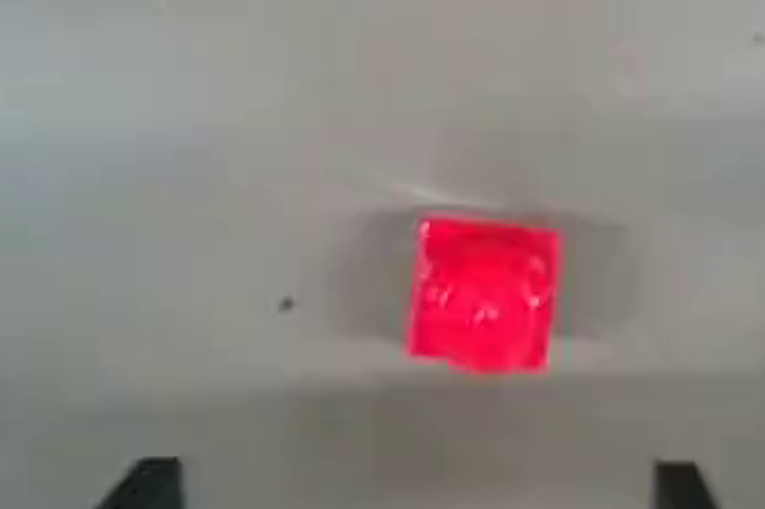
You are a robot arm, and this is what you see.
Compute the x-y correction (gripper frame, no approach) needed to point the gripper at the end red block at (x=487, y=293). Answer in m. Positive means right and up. [+0.011, +0.023]
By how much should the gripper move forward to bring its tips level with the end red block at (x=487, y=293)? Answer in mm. 46
